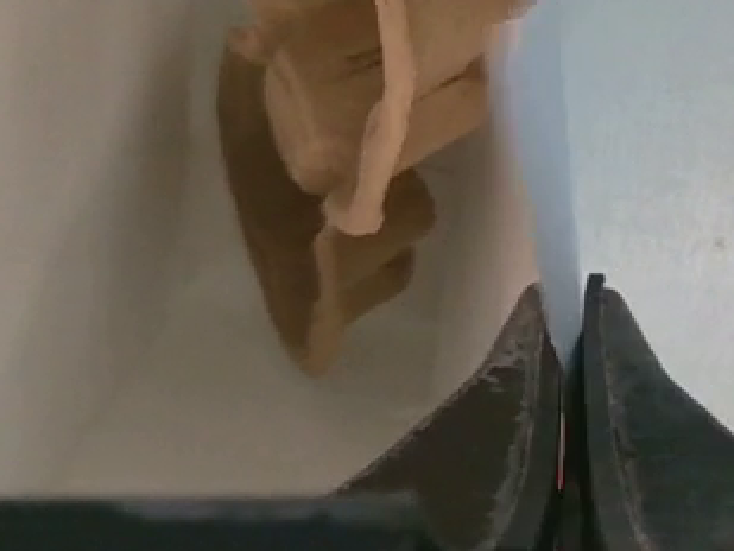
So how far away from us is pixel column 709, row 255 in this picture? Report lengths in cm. 37.4 centimeters
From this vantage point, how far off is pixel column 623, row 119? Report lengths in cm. 36.1 centimeters
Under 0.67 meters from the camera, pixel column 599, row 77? Yes
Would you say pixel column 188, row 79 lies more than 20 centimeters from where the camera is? Yes
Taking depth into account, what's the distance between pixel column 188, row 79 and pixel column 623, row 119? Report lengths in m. 0.161 meters
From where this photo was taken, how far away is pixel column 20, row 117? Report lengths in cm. 24.4 centimeters
